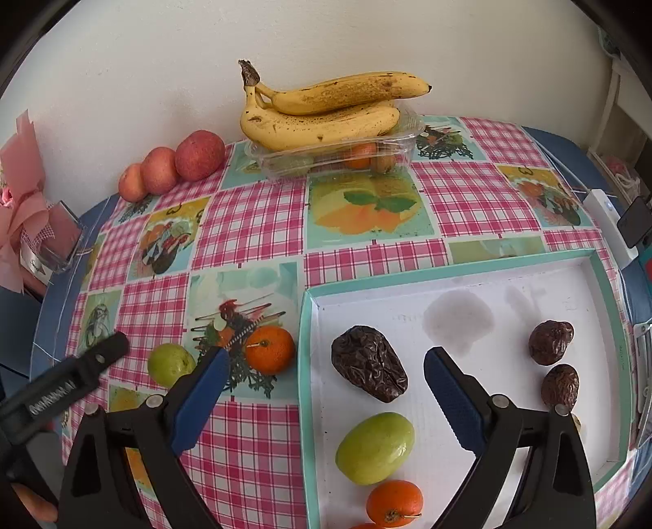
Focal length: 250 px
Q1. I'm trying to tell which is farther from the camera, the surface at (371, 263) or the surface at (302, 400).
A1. I'd go with the surface at (371, 263).

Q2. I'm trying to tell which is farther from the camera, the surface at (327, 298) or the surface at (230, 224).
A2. I'd go with the surface at (230, 224).

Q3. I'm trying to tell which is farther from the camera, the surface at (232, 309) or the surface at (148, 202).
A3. I'd go with the surface at (148, 202).

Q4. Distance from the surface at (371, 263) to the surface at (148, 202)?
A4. Somewhere around 0.372 m.

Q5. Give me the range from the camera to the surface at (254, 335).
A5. About 0.165 m.

